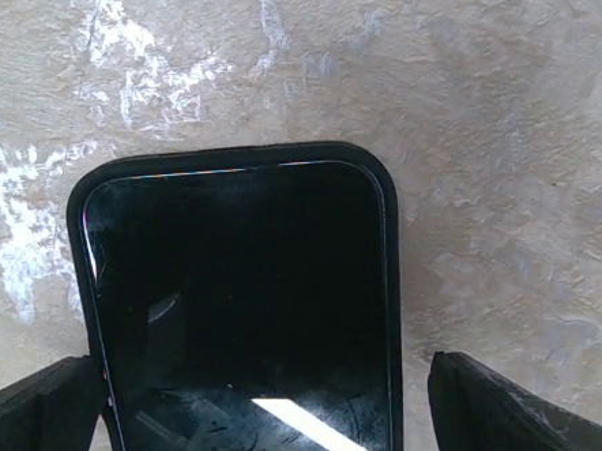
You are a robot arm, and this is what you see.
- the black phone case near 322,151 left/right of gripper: right
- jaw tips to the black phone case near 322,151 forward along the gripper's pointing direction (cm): 2.9
